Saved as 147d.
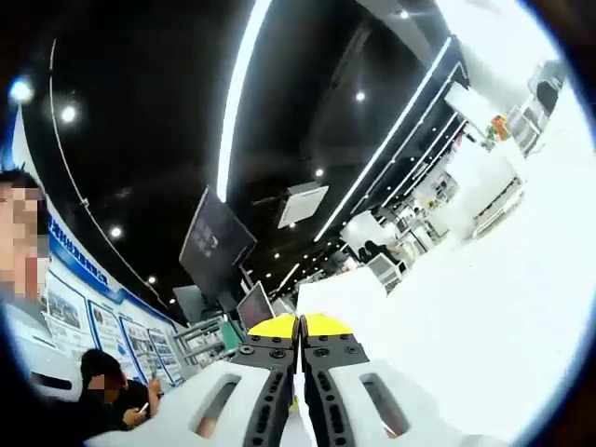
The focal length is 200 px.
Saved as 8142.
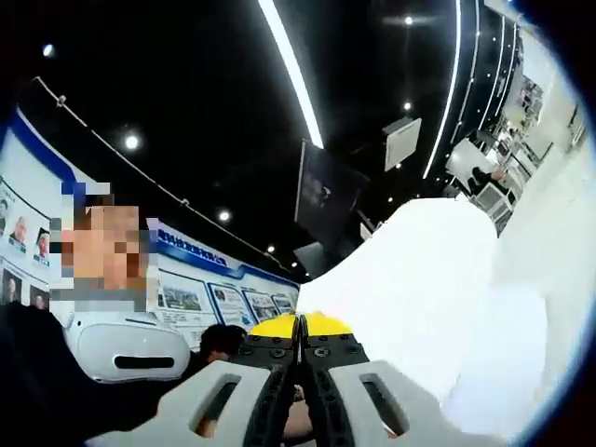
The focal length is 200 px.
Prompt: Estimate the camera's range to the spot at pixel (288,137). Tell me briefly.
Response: 236.9 centimetres.

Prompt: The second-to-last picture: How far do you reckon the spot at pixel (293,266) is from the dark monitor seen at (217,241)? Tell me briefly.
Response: They're about 508.6 centimetres apart.

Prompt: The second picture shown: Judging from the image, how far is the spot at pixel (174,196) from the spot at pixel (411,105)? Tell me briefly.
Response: About 404.7 centimetres, straight-line.

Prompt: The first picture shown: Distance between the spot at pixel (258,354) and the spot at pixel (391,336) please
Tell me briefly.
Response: approx 45.4 centimetres

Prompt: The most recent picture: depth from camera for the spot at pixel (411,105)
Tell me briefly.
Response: Maybe 259.8 centimetres.

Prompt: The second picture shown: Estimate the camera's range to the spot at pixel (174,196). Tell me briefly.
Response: Approximately 213.3 centimetres.

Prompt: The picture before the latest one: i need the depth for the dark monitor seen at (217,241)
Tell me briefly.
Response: Somewhere near 85.7 centimetres.

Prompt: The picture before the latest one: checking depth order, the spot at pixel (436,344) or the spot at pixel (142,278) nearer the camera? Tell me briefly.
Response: The spot at pixel (436,344) is closer to the camera.

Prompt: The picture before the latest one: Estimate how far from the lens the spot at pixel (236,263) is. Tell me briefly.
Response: Maybe 83.7 centimetres.

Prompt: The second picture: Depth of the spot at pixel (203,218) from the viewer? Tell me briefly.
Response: Close to 264.0 centimetres.

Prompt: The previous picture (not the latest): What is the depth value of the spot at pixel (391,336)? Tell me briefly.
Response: The depth is 38.4 centimetres.

